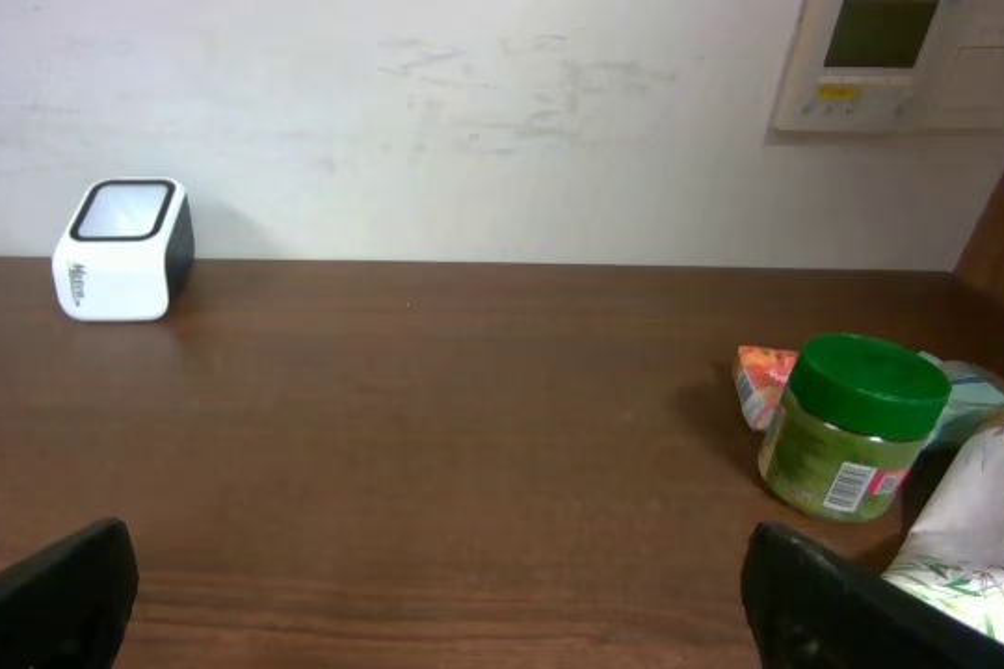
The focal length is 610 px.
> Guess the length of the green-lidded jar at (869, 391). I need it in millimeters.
102
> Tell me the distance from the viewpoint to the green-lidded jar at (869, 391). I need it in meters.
0.284
